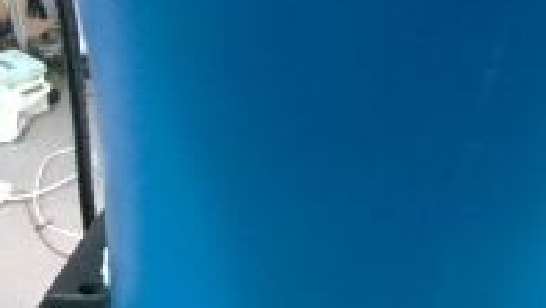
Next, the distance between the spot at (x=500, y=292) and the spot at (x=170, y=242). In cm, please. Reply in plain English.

Measured in 3D, the distance from the spot at (x=500, y=292) to the spot at (x=170, y=242) is 2.9 cm.

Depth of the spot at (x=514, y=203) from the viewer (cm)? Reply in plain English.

From where the picture was taken, the spot at (x=514, y=203) is about 4.8 cm away.

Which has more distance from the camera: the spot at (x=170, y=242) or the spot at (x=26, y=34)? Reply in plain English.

In terms of distance to the camera, between the spot at (x=26, y=34) and the spot at (x=170, y=242) the larger belongs to the spot at (x=26, y=34).

